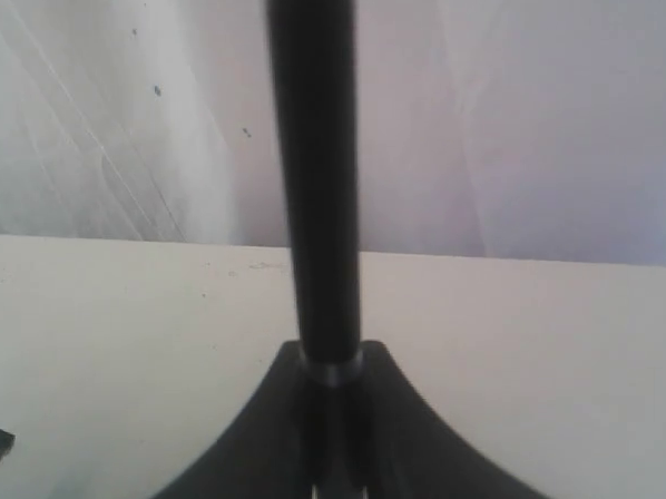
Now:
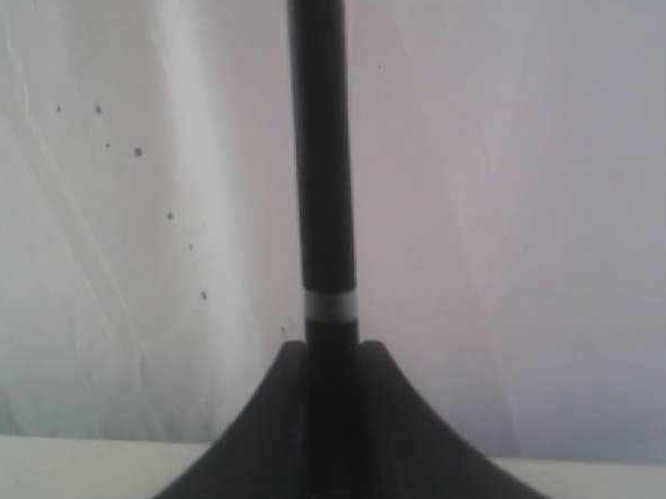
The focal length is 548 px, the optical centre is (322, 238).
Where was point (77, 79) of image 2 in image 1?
out of view
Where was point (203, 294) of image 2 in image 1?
[156, 89]
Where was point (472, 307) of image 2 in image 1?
[449, 109]
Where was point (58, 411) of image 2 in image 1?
[30, 210]
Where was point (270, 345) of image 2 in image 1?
[233, 149]
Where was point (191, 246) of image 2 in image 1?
[135, 33]
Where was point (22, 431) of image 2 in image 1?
[0, 228]
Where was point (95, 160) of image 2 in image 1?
out of view
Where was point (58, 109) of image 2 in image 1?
out of view
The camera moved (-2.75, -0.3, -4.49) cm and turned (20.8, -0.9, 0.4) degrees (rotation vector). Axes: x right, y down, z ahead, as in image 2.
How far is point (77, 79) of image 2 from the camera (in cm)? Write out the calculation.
Same point in image 1: out of view, so can't triangulate
Depth: about 62.8 cm
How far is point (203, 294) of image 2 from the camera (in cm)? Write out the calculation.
Same point in image 1: (156, 89)
Lens distortion: small
Corrected for the turn = (156, 89) rotated by (-20.8, 0.9, -0.4) degrees = (170, 293)
Disparity in x = 170 - 203 = -33 px
Pixels from centre = 170 - 322 = -152 px
Depth = (focal length * move right - pixels from centre * move ahead) / disparity = (548 * (-2.75) - (-152) * (-4.49)) / (-33) = (-1507 - 682.48) / (-33) = -2189.48 / (-33) = 66.3 cm
